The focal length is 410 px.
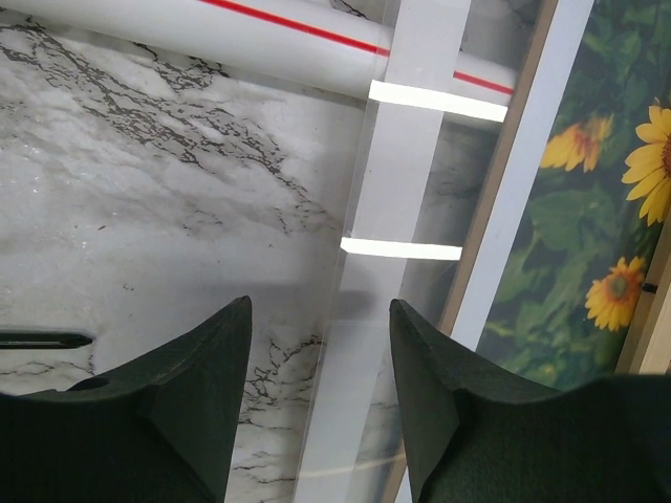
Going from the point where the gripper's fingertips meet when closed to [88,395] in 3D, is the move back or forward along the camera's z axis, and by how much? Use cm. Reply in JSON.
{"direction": "back", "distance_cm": 8.4}

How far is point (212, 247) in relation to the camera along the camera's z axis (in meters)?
0.154

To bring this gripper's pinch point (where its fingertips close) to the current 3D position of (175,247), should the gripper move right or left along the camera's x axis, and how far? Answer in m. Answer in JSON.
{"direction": "left", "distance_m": 0.053}

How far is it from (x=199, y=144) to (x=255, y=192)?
2.6cm

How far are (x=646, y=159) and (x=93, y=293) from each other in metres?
0.235

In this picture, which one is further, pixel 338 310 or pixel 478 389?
pixel 338 310

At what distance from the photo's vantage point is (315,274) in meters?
0.170

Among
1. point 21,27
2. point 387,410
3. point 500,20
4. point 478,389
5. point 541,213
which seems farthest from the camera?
point 387,410

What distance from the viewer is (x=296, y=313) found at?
171mm

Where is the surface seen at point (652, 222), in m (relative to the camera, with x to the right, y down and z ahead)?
(0.151, -0.016, 0.196)

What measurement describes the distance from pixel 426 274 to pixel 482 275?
0.078ft

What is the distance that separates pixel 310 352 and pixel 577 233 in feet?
0.425

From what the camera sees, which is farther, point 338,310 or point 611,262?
point 611,262

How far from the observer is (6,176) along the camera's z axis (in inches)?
5.04

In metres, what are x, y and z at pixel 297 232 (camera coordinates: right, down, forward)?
(-0.017, -0.010, 0.164)

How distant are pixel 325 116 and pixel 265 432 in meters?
0.133

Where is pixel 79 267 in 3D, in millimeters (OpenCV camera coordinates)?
(-89, 4, 140)

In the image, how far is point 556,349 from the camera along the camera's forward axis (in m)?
0.200

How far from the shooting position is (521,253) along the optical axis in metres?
0.175

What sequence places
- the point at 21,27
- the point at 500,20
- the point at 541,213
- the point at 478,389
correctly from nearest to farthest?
the point at 478,389 < the point at 21,27 < the point at 500,20 < the point at 541,213

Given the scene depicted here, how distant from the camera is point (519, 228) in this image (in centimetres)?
17.1

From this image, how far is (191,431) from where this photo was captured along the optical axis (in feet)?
0.285

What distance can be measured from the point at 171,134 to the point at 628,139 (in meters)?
0.187

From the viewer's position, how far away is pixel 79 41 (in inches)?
5.03

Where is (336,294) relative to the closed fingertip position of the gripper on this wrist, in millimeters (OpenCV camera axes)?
(6, -4, 16)

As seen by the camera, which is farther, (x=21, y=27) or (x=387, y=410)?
(x=387, y=410)

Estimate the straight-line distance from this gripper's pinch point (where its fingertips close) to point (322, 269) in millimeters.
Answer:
25
